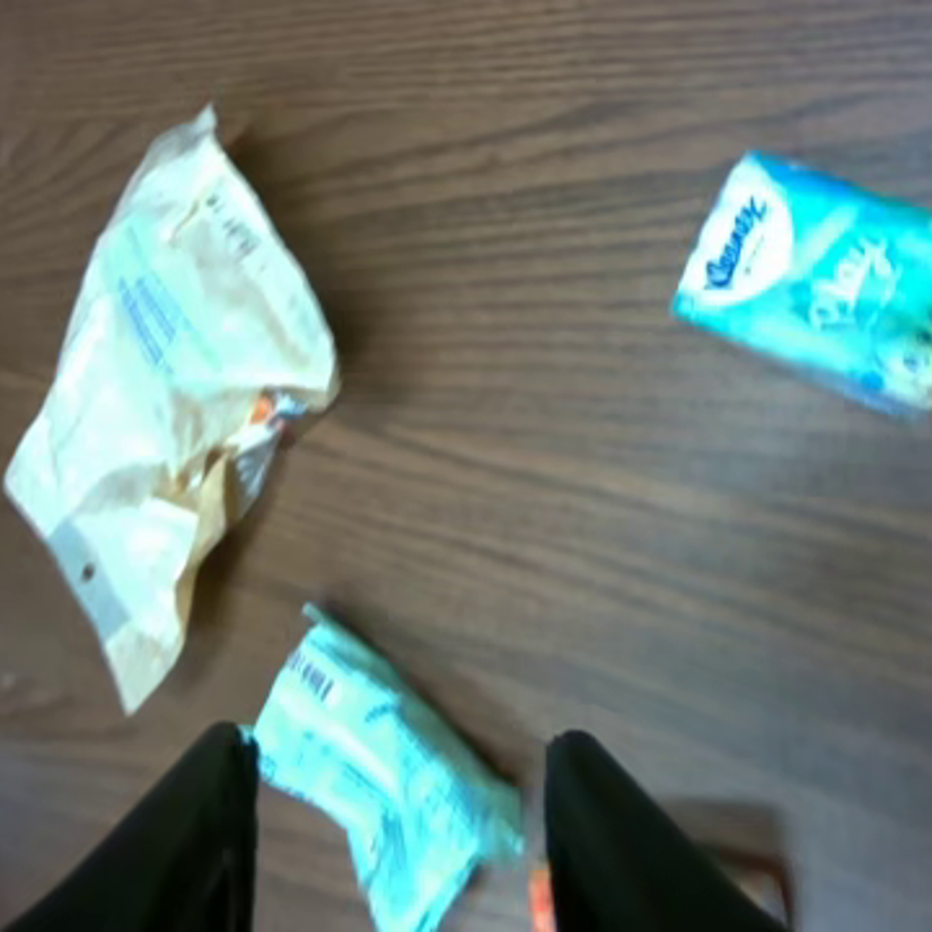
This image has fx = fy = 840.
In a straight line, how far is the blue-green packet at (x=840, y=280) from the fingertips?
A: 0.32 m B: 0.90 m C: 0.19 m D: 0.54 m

C

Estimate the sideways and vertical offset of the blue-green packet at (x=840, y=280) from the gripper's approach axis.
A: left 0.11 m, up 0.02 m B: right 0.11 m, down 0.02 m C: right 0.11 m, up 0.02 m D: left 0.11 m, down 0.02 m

C

